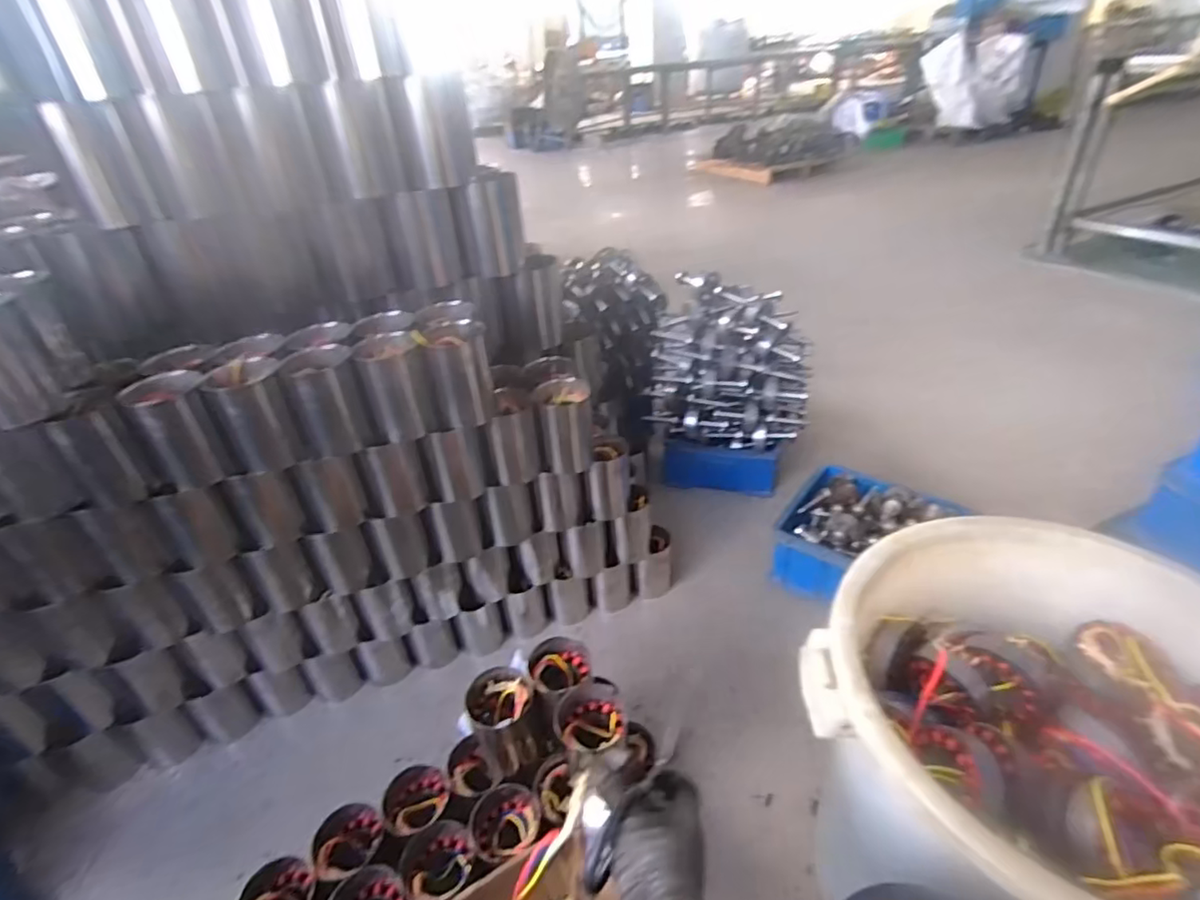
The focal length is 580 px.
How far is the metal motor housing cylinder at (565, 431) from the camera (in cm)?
98.0
